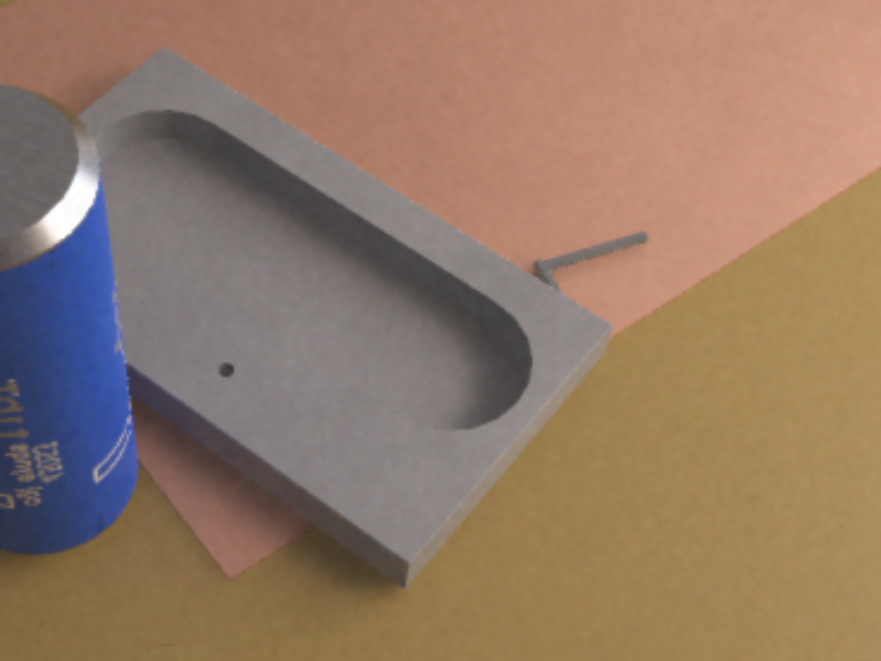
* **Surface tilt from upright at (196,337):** 90°
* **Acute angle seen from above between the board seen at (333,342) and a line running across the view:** 36°
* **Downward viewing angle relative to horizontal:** 54°
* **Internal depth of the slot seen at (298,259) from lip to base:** 1.3 cm
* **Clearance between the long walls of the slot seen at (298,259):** 5.1 cm
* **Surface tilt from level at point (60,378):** 90°
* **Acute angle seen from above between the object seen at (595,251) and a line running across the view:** 24°
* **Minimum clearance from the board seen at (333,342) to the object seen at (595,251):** 0.5 cm
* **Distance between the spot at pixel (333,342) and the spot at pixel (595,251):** 9.0 cm
